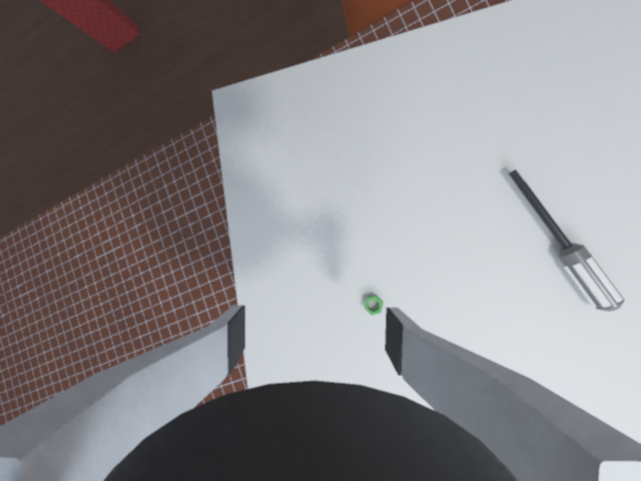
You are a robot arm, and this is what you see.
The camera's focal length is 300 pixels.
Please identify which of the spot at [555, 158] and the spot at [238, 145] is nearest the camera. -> spot at [555, 158]
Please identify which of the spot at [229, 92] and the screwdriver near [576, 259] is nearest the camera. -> screwdriver near [576, 259]
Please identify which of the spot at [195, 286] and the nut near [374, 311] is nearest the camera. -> nut near [374, 311]
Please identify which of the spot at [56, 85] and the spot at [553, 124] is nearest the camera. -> spot at [553, 124]
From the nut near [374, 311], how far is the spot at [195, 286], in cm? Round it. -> 16
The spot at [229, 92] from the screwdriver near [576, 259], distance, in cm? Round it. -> 29
